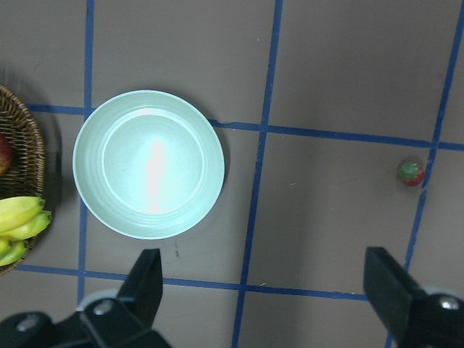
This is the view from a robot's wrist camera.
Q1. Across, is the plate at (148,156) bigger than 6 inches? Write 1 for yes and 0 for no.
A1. 1

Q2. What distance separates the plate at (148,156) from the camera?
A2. Around 18.1 inches.

